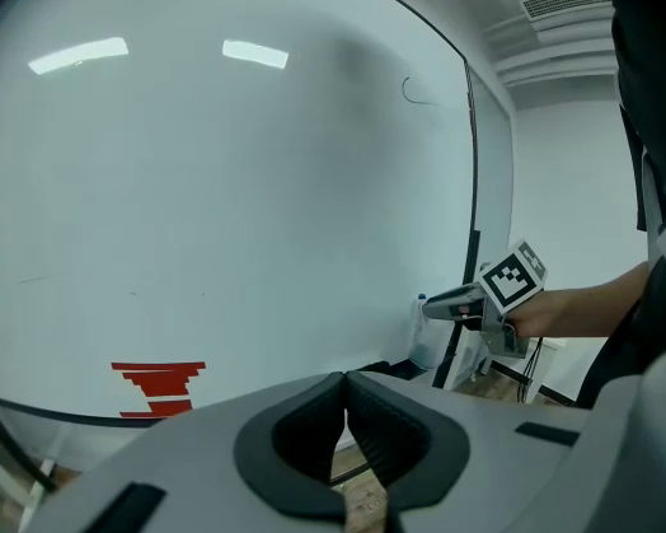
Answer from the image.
Query: Work out how far the spot at pixel 451,341 is from the whiteboard @ 210,188. Tell me briefly.
Result: They're about 62.9 cm apart.
Query: From the camera's point of view, is the spot at pixel 451,341 more than 90 cm away?
Result: No.
Query: How far is the spot at pixel 367,359 from where the picture was taken? Tell me briefly.
Result: The depth is 32.9 cm.
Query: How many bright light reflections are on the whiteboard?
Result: Two.
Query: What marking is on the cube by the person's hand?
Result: It has black and white square marker patterns on its faces.
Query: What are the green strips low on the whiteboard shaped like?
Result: The strips are red, not green.
